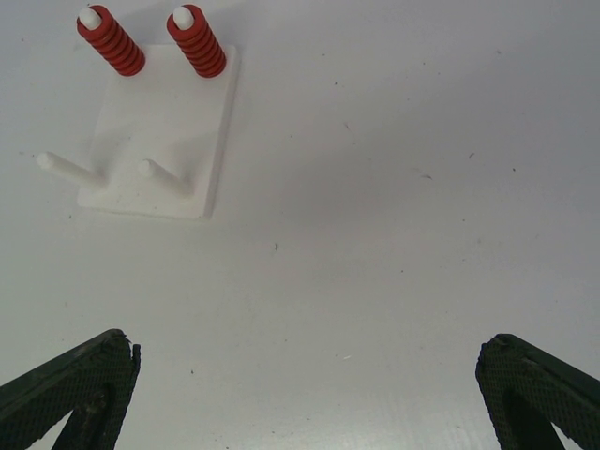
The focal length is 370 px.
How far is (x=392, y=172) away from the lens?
28.9 cm

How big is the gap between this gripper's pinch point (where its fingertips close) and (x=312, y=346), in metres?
0.183

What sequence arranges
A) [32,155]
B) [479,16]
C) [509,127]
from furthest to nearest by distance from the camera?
[32,155] > [479,16] > [509,127]

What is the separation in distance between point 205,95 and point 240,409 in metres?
0.261

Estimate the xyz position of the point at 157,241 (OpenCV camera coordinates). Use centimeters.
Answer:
(-12.1, 1.3, 30.8)

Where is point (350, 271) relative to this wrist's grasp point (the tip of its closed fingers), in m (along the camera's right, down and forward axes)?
(0.036, 0.001, 0.182)

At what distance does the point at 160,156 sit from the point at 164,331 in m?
0.148

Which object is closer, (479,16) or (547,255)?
(547,255)

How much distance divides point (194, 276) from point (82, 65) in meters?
0.252

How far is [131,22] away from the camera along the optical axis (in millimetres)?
366

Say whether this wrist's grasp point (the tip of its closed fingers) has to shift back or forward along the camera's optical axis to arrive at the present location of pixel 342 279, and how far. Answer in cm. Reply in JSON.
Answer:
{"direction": "forward", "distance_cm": 18.2}

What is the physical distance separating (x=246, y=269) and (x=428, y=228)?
0.144m

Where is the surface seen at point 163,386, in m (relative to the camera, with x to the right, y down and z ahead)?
(-0.106, 0.123, 0.280)

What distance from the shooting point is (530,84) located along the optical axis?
288mm

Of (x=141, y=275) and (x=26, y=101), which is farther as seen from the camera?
(x=26, y=101)

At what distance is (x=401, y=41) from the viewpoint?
314mm

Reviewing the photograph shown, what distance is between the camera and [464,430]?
24.3 cm

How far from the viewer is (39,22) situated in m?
0.385

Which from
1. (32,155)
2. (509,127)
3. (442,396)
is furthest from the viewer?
(32,155)

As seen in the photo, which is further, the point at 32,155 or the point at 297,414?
the point at 32,155

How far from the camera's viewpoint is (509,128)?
28.3 centimetres

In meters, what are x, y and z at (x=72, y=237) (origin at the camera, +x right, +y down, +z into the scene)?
(-0.203, 0.010, 0.322)

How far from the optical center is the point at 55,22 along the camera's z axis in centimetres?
38.2

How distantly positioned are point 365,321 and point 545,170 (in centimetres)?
17.6

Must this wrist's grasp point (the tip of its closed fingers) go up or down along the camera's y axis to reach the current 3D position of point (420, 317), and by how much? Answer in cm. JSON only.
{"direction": "down", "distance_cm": 3.2}

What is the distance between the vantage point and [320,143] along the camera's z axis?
0.304m

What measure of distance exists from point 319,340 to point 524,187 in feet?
0.624
